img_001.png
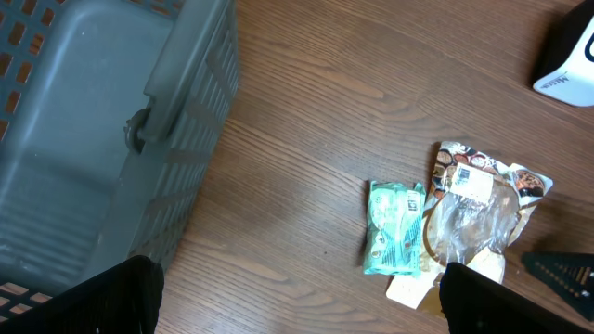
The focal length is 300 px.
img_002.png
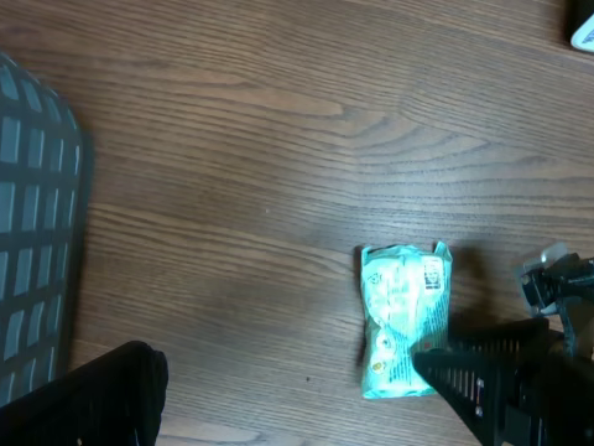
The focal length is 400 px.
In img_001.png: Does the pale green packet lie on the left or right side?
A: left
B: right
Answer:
B
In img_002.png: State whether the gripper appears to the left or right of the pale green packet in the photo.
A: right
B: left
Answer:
B
